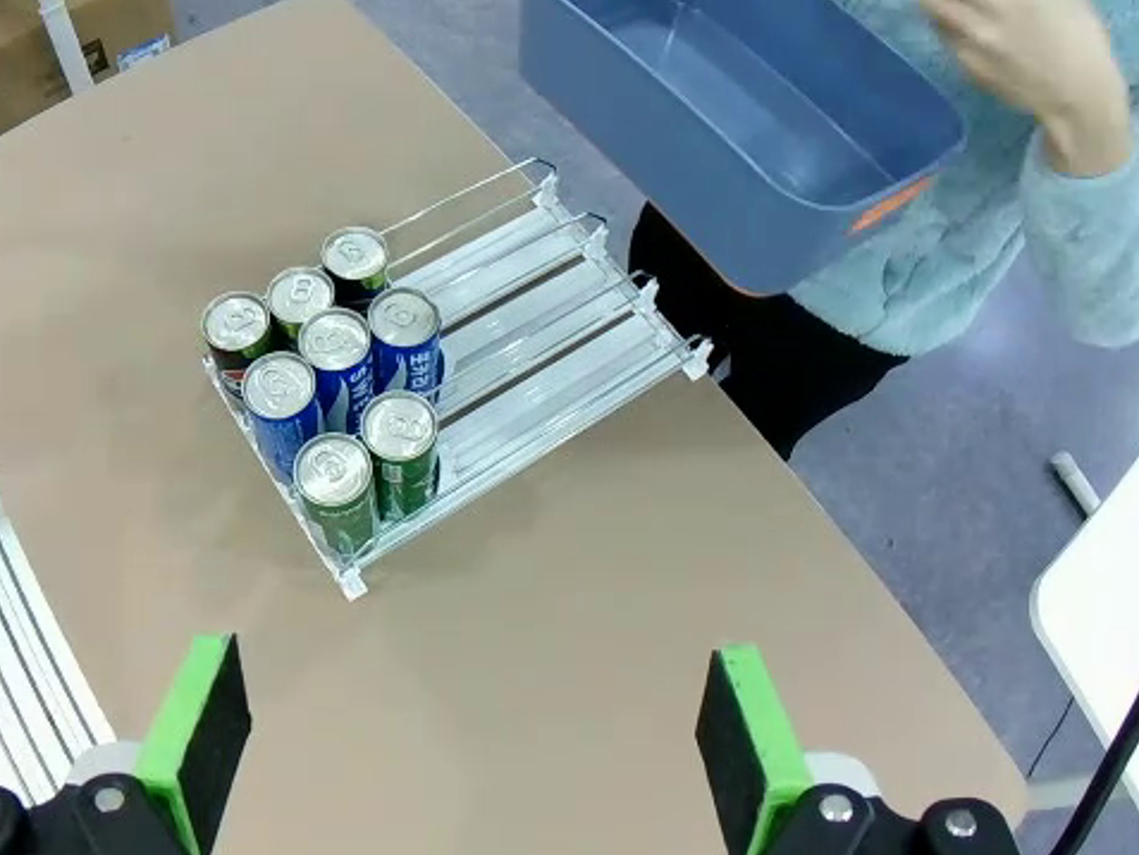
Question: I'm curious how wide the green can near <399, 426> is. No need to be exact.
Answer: 43 mm

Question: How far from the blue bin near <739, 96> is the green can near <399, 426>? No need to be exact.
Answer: 364 mm

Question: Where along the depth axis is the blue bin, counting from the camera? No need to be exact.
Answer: 609 mm

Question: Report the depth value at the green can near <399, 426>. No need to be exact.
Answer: 573 mm

